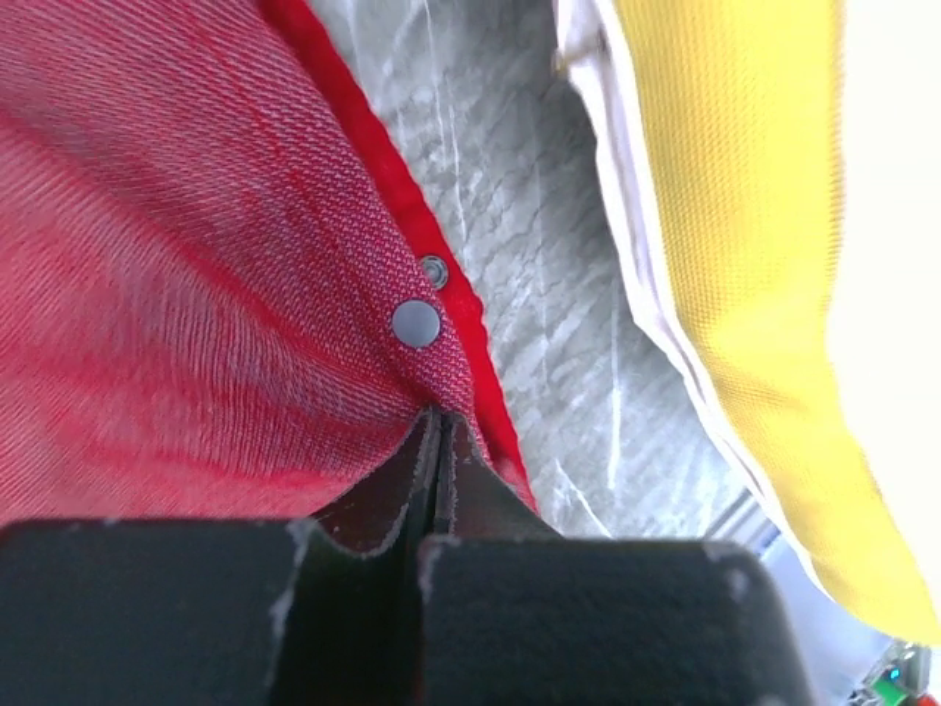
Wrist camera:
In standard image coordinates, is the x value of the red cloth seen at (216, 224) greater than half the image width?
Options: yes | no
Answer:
no
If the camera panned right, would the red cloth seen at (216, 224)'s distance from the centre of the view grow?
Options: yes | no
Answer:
yes
